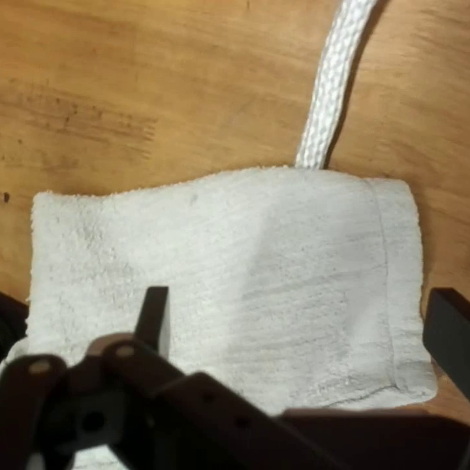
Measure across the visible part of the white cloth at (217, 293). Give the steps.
Real size ≈ 20.3 cm
Edges: (29, 304), (422, 282)
Size in the image = √((422 − 29)² + (304 − 282)²) = 394 px
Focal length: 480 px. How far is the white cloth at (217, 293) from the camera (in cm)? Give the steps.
Depth = focal length × real size / size in the image = 480 × 20.3 / 394 = 24.7 cm
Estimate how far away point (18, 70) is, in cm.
28.2
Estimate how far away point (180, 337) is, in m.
0.243
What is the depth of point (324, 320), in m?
0.217
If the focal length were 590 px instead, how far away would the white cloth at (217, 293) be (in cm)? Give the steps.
Depth = focal length × real size / size in the image = 590 × 20.3 / 394 = 30.4 cm
